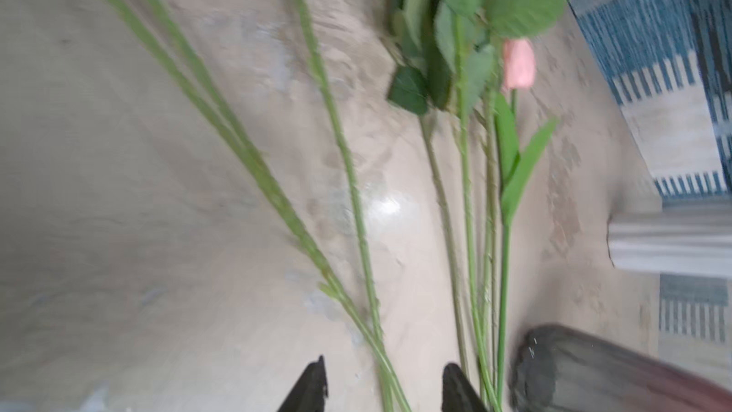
how far do the fingers have to go forward to get to the big leaf located at <528, 6>
Give it in centimetres. A rough figure will do. Just the number. 17
Need to know: does aligning with the big leaf located at <528, 6> require a leftward move of the jaws? (yes/no) No
Estimate how far from the lens the short pink tulip is. Give it in centimetres. A rough figure will do. Just the number. 27
Operator check: the stem located at <424, 130> left or right of TCP? right
Can you confirm the short pink tulip lies to the right of the end effector? (yes/no) Yes
